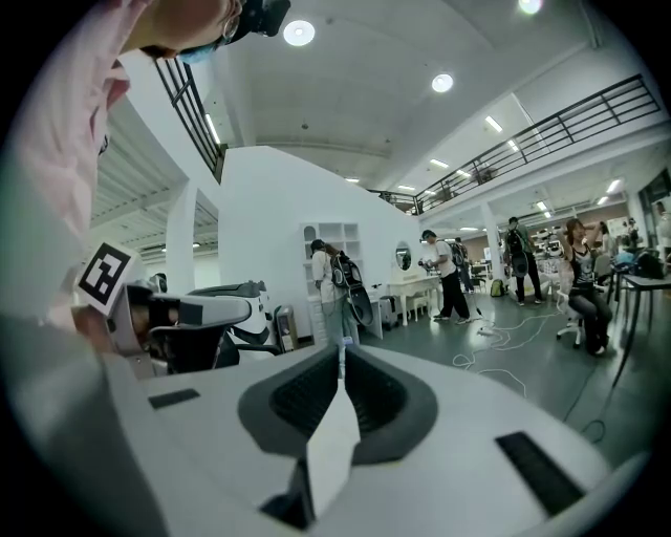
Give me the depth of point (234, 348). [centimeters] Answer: Roughly 84.0 cm.
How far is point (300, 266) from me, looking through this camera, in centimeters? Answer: Roughly 234.6 cm.
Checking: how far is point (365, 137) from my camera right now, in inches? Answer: Roughly 185.4 in.
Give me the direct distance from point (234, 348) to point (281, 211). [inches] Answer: Roughly 81.4 in.
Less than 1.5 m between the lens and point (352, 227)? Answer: No.
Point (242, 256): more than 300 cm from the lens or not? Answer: No.
